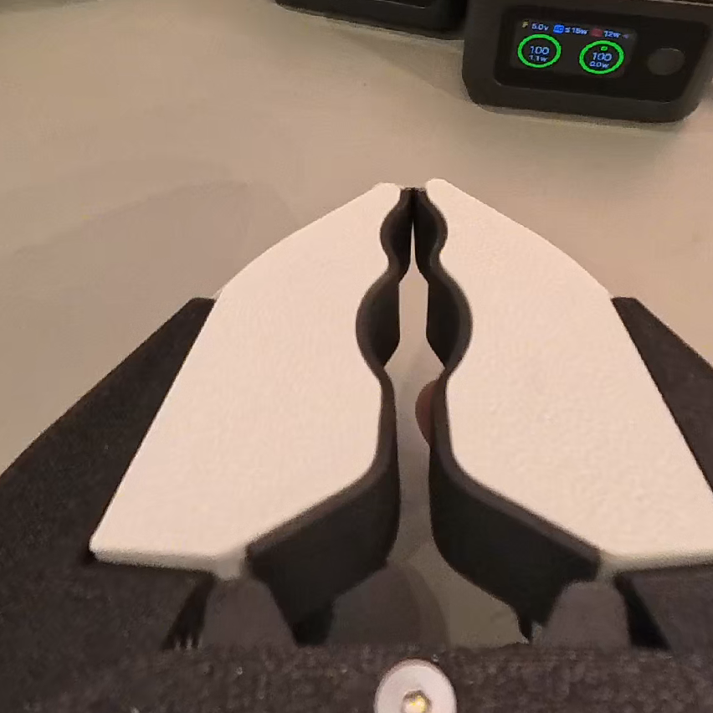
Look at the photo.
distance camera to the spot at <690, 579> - 64 mm
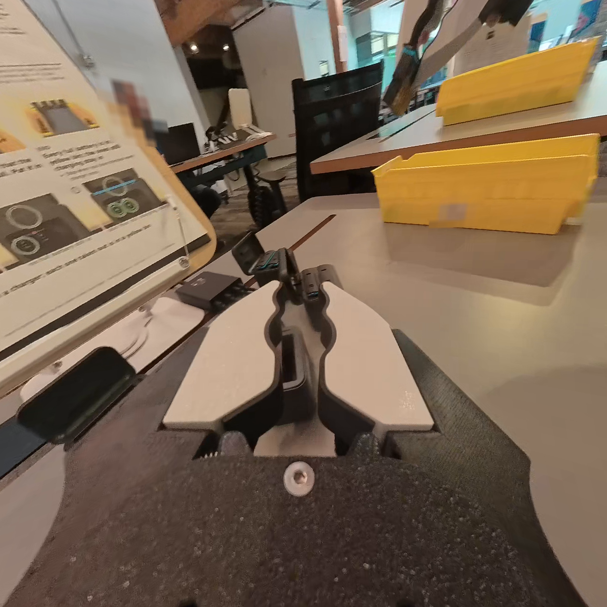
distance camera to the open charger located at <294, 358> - 228 mm
